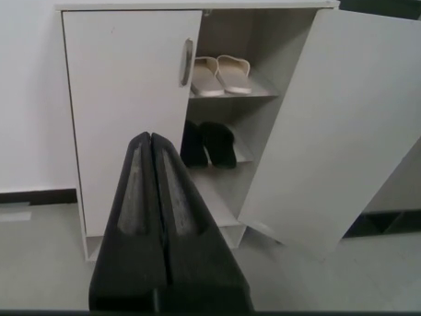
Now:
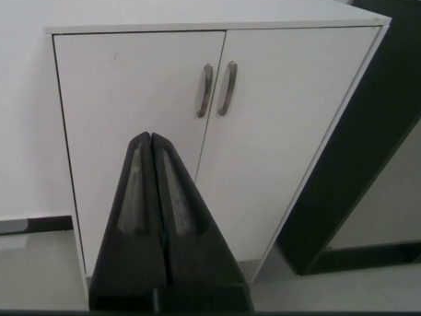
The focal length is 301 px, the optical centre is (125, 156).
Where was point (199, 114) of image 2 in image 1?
[183, 83]
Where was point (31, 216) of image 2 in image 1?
[37, 189]
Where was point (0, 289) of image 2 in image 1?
[9, 252]
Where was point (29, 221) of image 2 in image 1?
[35, 193]
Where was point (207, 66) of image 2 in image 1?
[188, 40]
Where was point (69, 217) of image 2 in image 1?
[73, 190]
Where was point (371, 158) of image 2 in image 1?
hidden
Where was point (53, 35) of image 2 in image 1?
[62, 11]
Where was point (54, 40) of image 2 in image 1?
[63, 17]
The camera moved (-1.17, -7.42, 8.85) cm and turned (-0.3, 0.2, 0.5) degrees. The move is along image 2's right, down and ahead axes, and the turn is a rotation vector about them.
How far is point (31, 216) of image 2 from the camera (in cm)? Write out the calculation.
Same point in image 1: (37, 189)
Lens distortion: small
With the camera's turn undone = (37, 189) rotated by (0.3, -0.2, -0.5) degrees = (36, 188)
Disparity in y = 188 - 216 = -28 px
Pixels from centre = 188 - 156 = 32 px
Depth = (focal length × move down - pixels from centre × move ahead) / disparity = (301 × (-7.42) - 32 × 8.85) / (-28) = (-2233.42 - 283.2) / (-28) = -2516.62 / (-28) = 89.9 cm
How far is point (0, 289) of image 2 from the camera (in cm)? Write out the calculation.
Same point in image 1: (9, 252)
Lens distortion: small
With the camera's turn undone = (9, 252) rotated by (0.3, -0.2, -0.5) degrees = (9, 251)
Disparity in y = 251 - 289 = -38 px
Pixels from centre = 251 - 156 = 95 px
Depth = (focal length × move down - pixels from centre × move ahead) / disparity = (301 × (-7.42) - 95 × 8.85) / (-38) = (-2233.42 - 840.75) / (-38) = -3074.17 / (-38) = 80.9 cm
